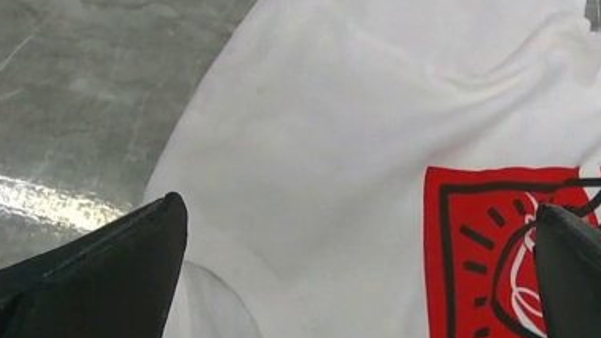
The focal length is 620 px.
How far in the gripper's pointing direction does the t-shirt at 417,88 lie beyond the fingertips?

Around 20.5 cm

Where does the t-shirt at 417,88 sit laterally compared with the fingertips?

Right: 2.7 cm

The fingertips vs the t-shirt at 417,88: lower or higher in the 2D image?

Lower

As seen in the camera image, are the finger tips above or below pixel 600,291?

Above

